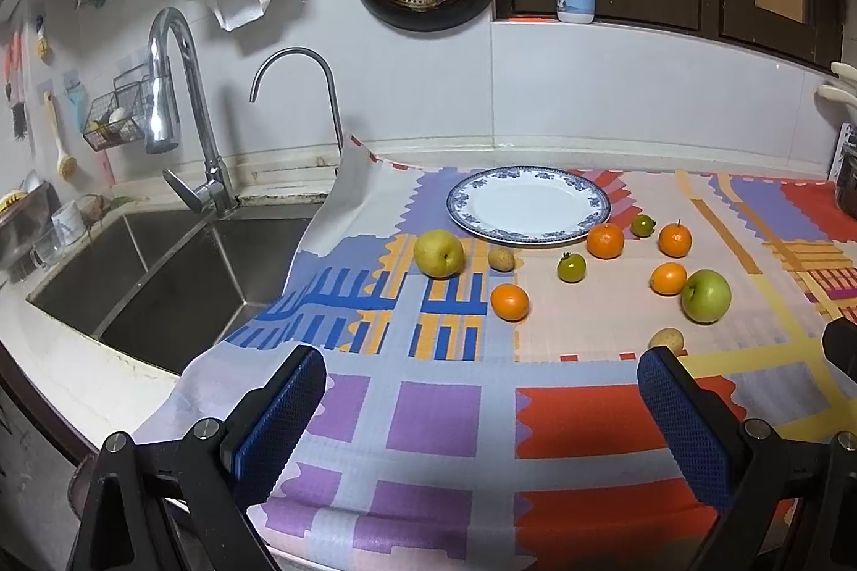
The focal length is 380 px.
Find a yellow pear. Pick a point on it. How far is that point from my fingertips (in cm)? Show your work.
Where the fingertips would meet: at (480, 339), depth ≈ 13.1 cm
Yellow pear: at (438, 252), depth ≈ 35.9 cm
Ahead = object depth - fingertip depth = 35.9 - 13.1 = 22.8 cm
Right of the fingertips ≈ -4.0 cm
Down from the fingertips ≈ -2.4 cm
Total distance = sqrt(ahead^2 + right^2 + down^2) = sqrt(22.8^2 + (-4.0)^2 + (-2.4)^2) = 23.3 cm
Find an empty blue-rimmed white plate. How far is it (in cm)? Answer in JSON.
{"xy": [528, 183], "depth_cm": 55.8}
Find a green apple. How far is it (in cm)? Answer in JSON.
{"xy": [707, 295], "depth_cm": 28.6}
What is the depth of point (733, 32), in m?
0.492
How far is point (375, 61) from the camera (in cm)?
52.6
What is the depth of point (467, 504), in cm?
18.7
